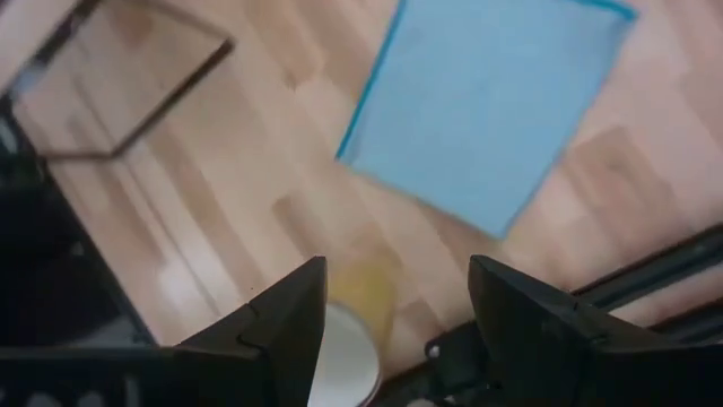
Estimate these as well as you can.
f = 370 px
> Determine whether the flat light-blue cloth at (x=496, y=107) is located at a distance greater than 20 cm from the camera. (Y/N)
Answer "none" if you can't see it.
Y
